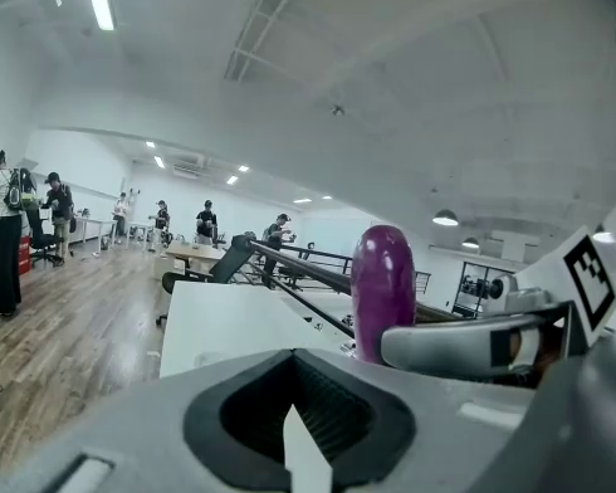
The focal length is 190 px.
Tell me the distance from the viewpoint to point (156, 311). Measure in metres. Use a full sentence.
The scene depth at point (156, 311) is 1.81 metres.

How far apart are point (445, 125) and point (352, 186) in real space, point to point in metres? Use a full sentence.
The 3D distance between point (445, 125) and point (352, 186) comes to 2.19 metres.

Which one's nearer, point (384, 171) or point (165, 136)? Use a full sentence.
When point (384, 171) and point (165, 136) are compared by distance to the camera, the closer is point (165, 136).

